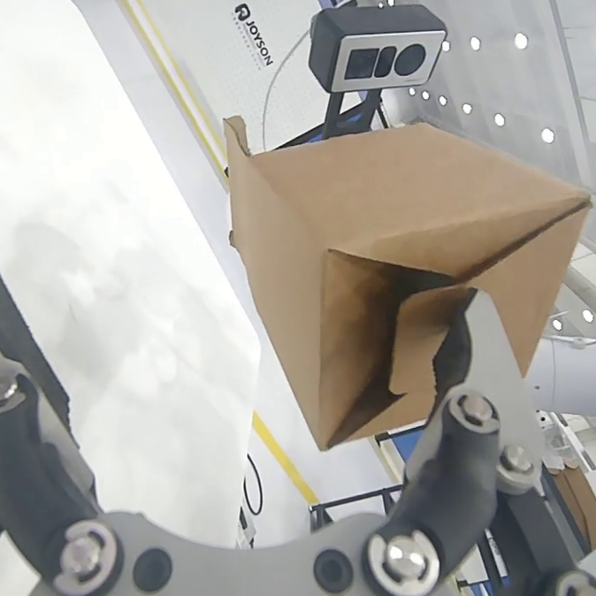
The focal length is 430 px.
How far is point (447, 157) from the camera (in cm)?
14.2
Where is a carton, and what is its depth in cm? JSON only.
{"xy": [408, 215], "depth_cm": 11.4}
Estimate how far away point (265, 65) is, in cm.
270.8
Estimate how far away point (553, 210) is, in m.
0.12
